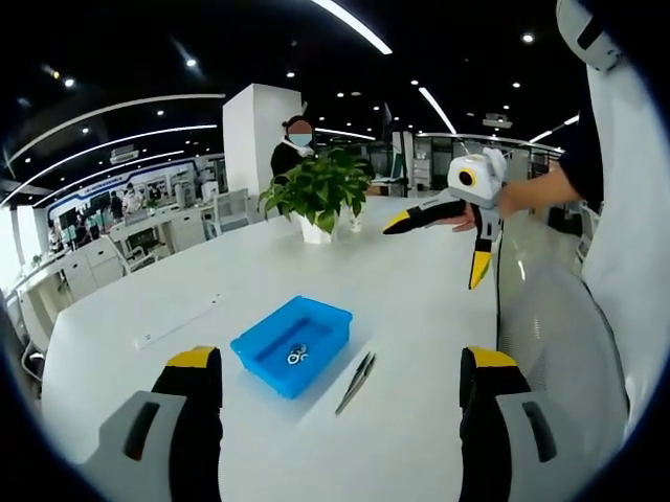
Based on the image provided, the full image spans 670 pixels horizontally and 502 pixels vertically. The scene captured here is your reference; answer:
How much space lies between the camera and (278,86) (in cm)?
295.9

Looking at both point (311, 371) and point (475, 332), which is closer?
point (311, 371)

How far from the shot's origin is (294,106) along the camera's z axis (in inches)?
124.36

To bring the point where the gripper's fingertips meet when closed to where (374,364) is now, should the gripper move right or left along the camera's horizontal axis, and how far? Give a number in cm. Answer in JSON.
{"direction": "right", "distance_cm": 4.9}

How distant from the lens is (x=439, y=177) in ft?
16.27

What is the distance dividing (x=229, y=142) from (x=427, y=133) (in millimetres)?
4634

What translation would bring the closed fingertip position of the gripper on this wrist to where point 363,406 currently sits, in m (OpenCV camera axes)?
(0.028, 0.140, 0.117)

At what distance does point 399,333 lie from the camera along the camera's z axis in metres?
0.36

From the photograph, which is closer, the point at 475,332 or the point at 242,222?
the point at 475,332

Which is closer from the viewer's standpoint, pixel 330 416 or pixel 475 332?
pixel 330 416

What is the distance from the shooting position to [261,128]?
9.163 ft

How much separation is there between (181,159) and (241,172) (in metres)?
3.32

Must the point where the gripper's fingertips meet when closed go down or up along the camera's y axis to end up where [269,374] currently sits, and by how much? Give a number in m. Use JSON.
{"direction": "down", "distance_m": 0.092}

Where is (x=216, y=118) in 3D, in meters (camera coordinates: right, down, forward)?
(-2.715, -2.943, 3.665)

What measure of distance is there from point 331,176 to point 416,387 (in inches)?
23.67

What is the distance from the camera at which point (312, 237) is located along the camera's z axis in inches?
32.24

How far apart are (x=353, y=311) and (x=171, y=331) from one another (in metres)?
0.41

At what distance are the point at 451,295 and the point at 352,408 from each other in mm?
336

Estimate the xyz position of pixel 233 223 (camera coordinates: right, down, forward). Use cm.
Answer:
(-126.7, -34.6, 243.6)

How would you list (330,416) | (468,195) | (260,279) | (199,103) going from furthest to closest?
(199,103) > (260,279) > (468,195) > (330,416)

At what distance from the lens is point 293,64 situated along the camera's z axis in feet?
7.76

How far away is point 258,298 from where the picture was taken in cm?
49.1

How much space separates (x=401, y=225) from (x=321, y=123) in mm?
5559

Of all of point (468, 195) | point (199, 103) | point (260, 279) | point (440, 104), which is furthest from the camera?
point (440, 104)

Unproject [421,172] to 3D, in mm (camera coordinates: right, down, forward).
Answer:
(2019, -1971, 4935)

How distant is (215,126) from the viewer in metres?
3.99

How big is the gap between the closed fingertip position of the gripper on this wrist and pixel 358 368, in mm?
216
